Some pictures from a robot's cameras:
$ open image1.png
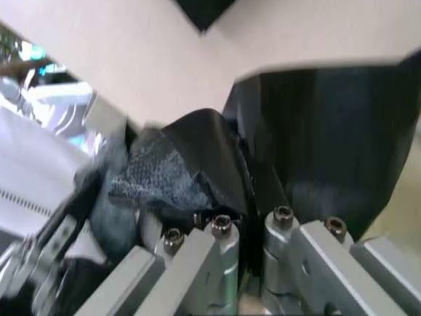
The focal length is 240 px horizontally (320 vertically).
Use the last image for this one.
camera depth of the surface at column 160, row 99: 70 centimetres
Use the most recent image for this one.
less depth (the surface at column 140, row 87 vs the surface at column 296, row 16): The surface at column 296, row 16
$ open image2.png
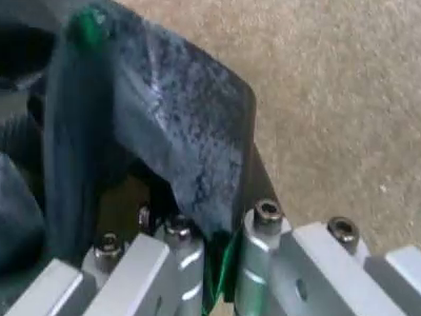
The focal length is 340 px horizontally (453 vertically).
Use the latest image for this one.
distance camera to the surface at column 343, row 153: 33 centimetres
